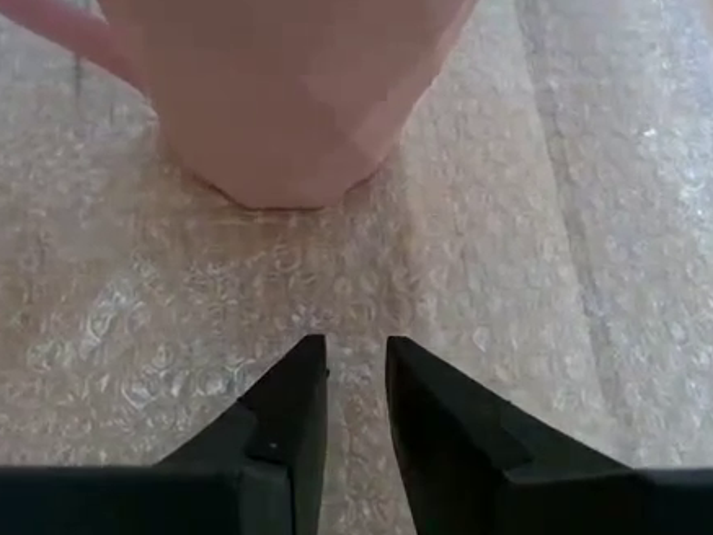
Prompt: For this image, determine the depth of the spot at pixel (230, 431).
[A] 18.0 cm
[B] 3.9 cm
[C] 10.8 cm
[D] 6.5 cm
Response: D

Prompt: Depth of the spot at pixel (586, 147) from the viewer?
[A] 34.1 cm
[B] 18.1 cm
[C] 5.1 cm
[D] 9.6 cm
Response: B

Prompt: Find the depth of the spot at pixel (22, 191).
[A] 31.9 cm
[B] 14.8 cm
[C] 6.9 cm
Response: B

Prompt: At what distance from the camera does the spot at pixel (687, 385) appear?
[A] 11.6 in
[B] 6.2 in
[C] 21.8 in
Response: B

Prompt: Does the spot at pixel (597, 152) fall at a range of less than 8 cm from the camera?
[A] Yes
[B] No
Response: B

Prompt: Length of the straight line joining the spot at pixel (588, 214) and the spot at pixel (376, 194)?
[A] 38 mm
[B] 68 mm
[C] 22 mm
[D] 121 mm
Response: B

